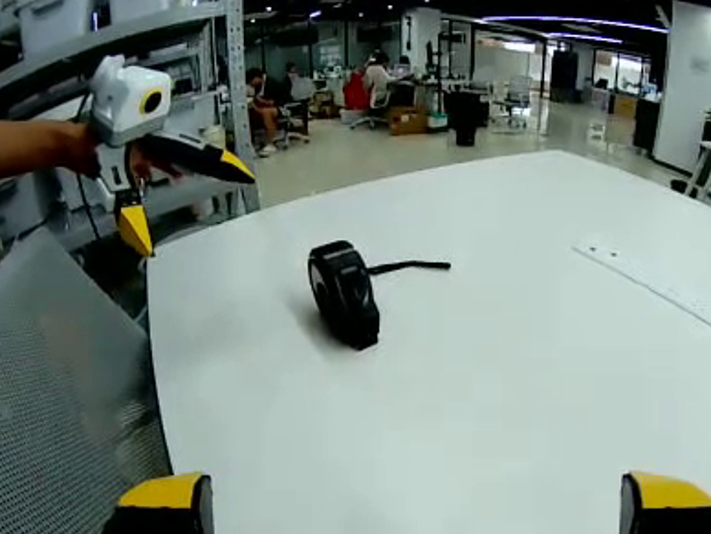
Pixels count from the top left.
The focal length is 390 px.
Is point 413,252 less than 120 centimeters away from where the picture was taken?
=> Yes
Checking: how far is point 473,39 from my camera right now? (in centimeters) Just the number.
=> 528.1
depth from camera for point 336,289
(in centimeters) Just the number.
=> 35.3
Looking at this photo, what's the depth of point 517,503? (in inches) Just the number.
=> 8.3
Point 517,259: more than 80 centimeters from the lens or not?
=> No
